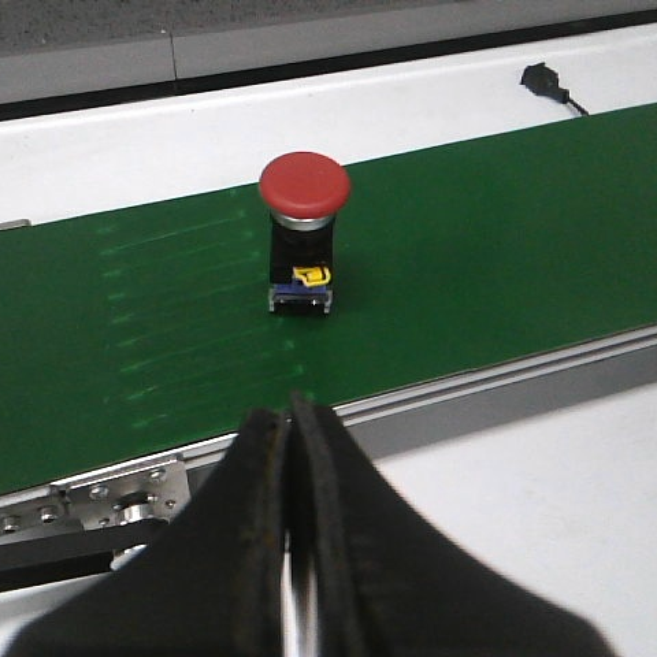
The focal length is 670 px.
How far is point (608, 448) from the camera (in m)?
0.364
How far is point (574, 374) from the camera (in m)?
0.392
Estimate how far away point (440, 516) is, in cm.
34.0
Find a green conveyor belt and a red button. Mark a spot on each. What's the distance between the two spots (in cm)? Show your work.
Green conveyor belt: at (45, 352), depth ≈ 31.4 cm
Red button: at (304, 185), depth ≈ 26.6 cm
Difference across the image ≈ 13.8 cm
Depth difference = 31.4 − 26.6 = 4.8 cm
Distance = √(difference across the image² + depth difference²) = √(13.8² + 4.8²) = 14.6 cm
